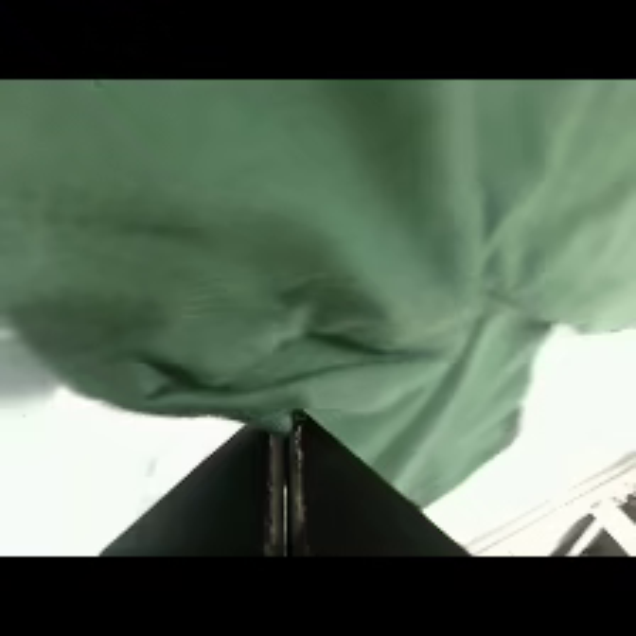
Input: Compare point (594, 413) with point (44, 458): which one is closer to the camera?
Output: point (44, 458)
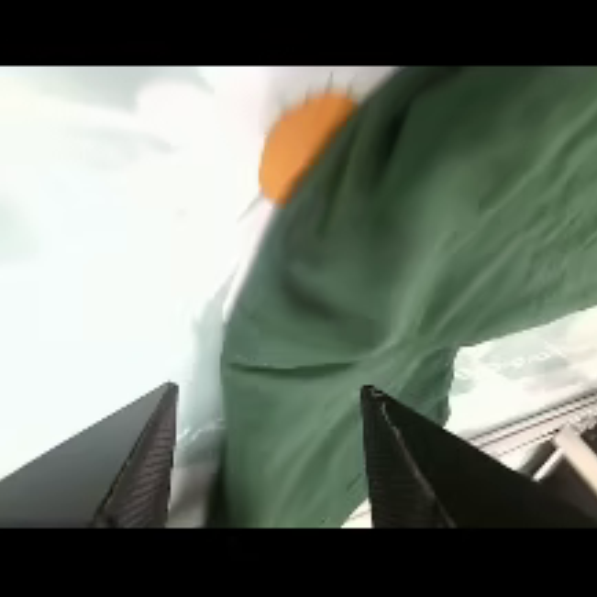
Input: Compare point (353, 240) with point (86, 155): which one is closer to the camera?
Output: point (86, 155)
